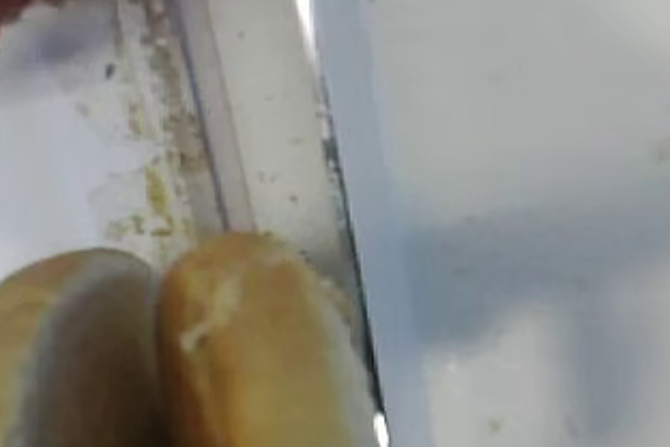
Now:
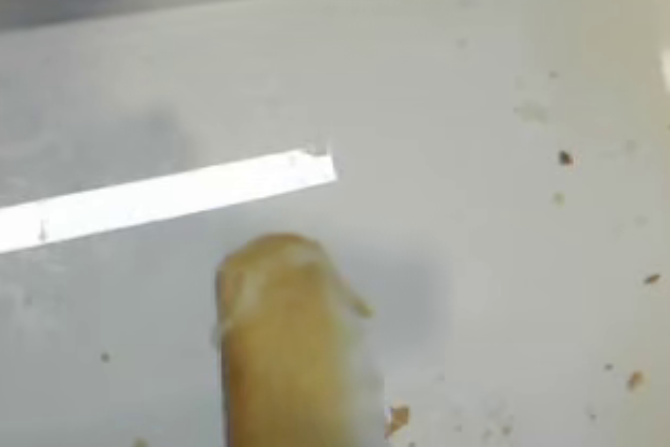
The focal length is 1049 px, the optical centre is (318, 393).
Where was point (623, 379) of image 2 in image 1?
out of view
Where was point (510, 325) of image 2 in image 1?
out of view
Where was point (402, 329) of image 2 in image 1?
out of view
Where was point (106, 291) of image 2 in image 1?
out of view
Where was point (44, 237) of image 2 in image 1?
out of view
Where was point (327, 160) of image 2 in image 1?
out of view
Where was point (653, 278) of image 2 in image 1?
out of view
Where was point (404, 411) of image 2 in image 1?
out of view
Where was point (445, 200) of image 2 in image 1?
out of view
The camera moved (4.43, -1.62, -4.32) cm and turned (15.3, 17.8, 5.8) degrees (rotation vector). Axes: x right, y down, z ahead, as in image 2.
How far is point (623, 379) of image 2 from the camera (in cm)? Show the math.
Match in image 1: out of view, so can't triangulate
Estimated depth ~ 28.5 cm
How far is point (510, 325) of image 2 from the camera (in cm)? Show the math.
Match in image 1: out of view, so can't triangulate
Estimated depth ~ 27.5 cm
